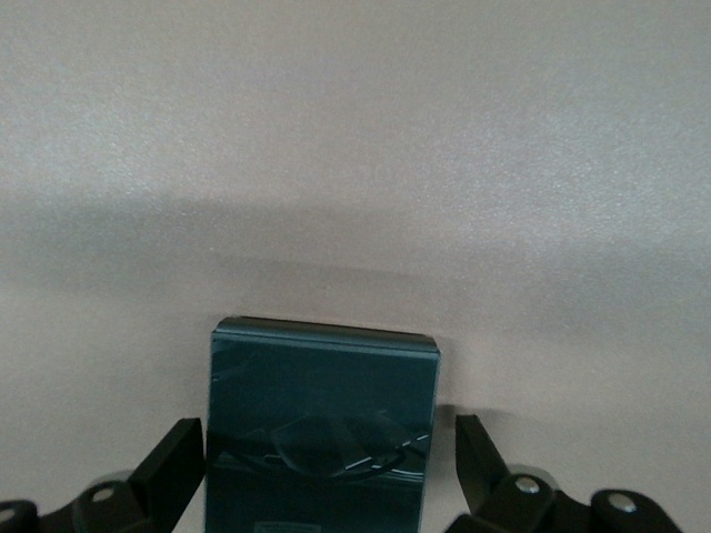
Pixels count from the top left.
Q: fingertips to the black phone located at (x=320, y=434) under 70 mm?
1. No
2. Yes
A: 2
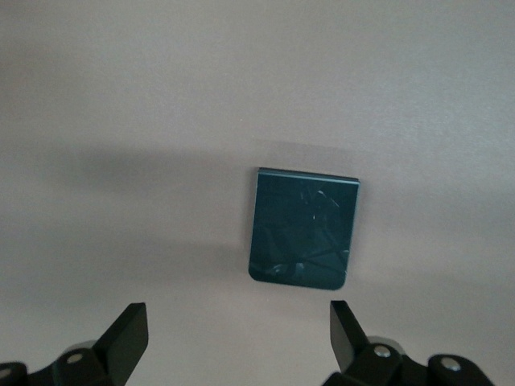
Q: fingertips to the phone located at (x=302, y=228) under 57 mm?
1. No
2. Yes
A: 1
